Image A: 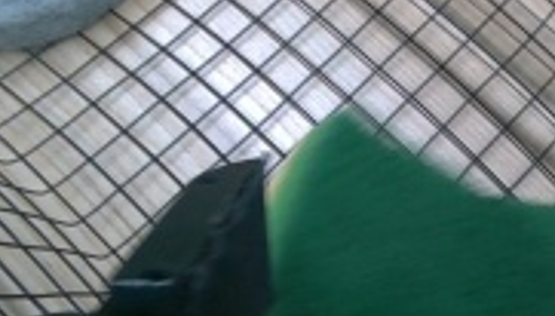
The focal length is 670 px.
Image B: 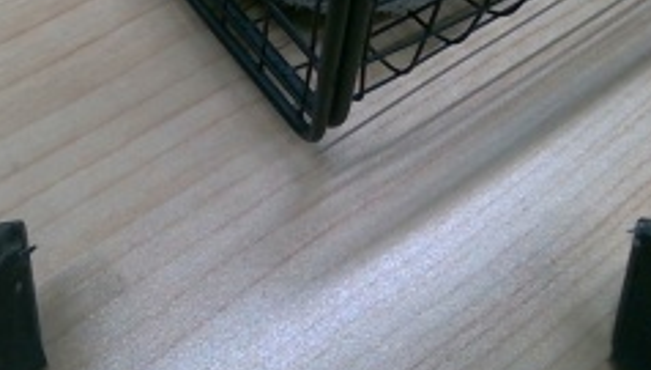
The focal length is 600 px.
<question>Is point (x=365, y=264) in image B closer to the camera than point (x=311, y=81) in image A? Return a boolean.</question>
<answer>True</answer>
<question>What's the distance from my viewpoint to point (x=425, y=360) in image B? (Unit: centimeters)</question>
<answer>10.1 cm.</answer>
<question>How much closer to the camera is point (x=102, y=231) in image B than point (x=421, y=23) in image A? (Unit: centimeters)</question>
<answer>9.3 cm.</answer>
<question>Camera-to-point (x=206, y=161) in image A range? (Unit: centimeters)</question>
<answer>19.7 cm.</answer>
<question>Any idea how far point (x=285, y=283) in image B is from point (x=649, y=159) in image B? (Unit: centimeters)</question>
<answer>7.7 cm.</answer>
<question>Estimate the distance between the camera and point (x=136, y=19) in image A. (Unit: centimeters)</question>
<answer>21.6 cm.</answer>
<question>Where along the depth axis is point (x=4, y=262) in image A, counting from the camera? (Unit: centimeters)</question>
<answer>19.9 cm.</answer>
